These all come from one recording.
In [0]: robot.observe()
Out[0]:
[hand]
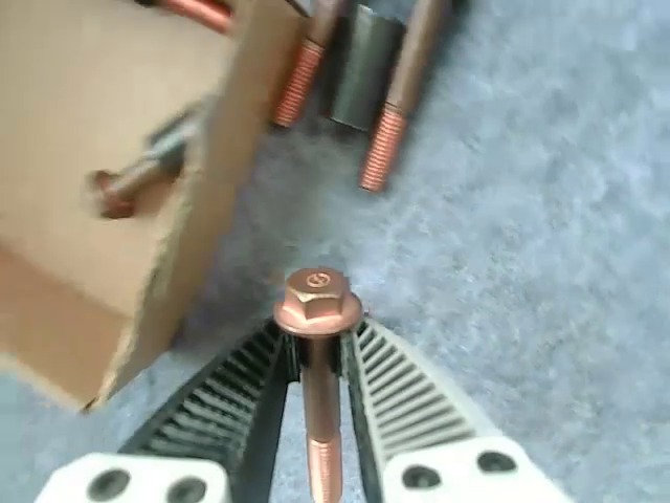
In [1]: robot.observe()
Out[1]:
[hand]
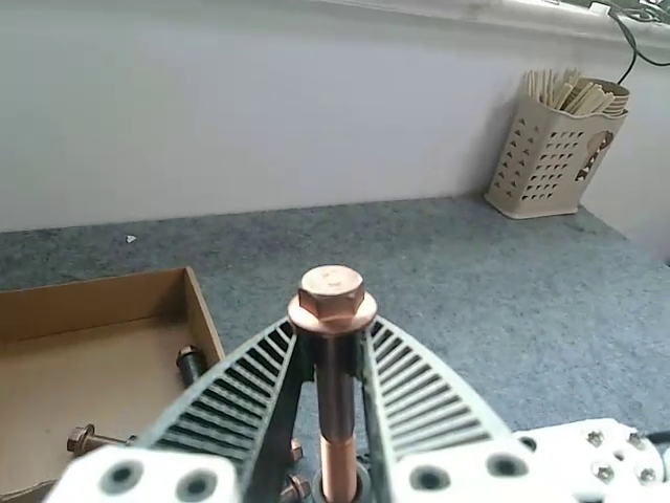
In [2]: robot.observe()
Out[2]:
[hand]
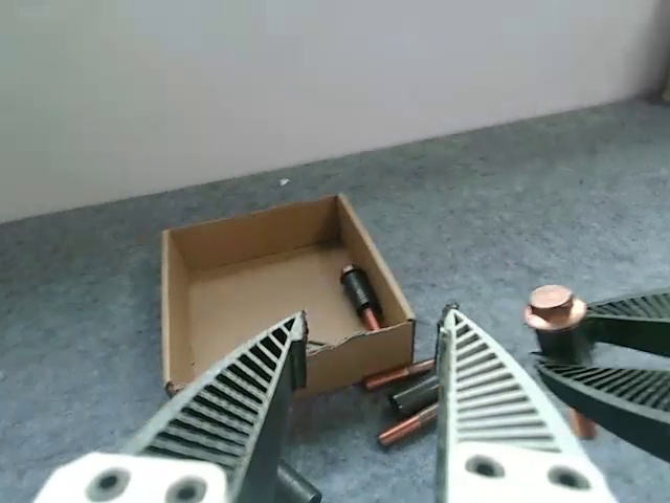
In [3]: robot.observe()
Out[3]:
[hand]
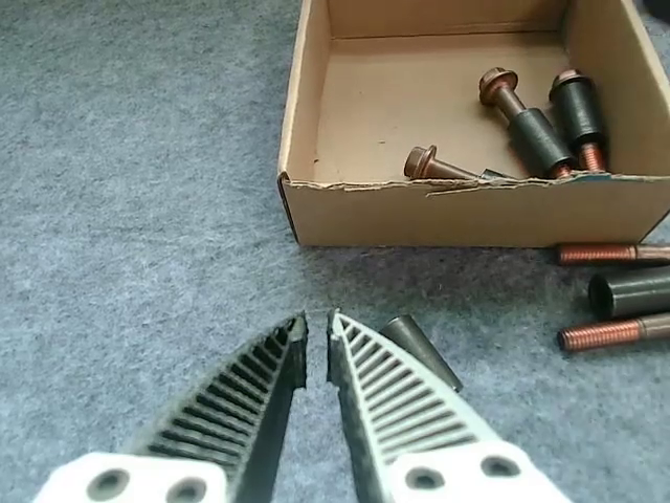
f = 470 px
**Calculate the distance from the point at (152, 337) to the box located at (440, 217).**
about 13.3 cm

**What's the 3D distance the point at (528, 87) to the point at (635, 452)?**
about 18.4 cm

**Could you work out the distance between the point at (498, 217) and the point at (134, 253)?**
about 16.9 cm

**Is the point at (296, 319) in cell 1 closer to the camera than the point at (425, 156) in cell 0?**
yes

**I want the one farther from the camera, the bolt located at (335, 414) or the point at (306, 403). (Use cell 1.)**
the point at (306, 403)

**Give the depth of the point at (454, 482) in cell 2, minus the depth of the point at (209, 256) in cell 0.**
-11.8 cm

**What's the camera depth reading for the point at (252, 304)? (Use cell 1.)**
about 43.9 cm

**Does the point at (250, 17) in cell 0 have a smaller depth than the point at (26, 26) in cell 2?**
yes

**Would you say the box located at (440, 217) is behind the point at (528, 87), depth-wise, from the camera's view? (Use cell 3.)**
no

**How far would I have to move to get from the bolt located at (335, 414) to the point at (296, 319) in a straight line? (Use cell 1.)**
about 3.1 cm

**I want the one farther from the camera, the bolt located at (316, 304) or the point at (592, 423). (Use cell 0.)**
the point at (592, 423)

